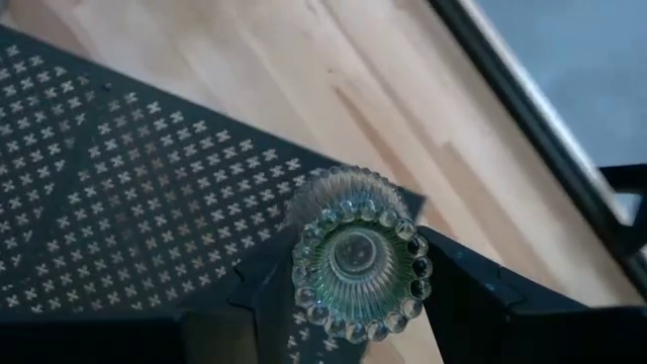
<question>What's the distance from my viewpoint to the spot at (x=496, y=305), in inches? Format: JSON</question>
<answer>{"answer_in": 2.4}</answer>
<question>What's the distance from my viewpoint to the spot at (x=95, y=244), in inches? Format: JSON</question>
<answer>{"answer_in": 8.1}</answer>
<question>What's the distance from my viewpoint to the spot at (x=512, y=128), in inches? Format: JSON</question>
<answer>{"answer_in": 13.7}</answer>
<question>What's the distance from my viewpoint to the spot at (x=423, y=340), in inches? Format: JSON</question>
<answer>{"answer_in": 13.4}</answer>
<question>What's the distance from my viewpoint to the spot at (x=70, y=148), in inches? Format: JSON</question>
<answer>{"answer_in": 8.2}</answer>
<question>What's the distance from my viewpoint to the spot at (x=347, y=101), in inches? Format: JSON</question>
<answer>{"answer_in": 13.7}</answer>
